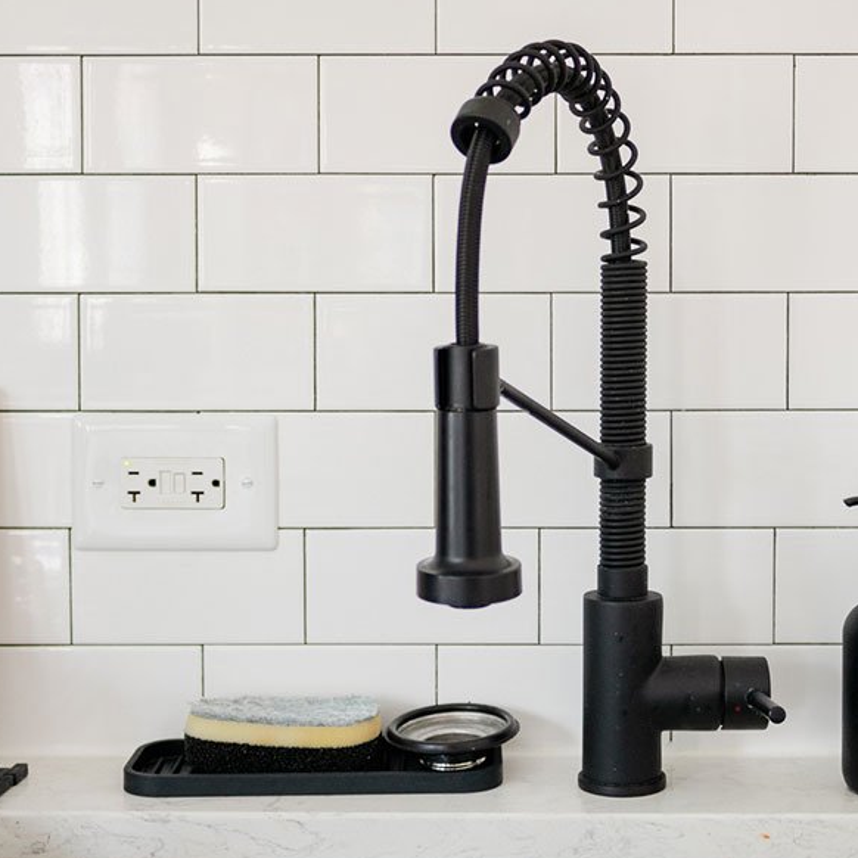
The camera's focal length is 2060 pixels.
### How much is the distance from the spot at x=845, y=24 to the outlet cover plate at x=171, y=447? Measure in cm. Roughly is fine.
51 cm

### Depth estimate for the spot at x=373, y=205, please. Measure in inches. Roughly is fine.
52 in

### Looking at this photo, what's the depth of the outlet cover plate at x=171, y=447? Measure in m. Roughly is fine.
1.34 m

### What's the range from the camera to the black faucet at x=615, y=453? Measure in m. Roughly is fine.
1.23 m

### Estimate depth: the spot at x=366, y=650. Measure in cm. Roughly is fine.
136 cm

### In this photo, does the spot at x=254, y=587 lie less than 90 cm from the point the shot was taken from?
no

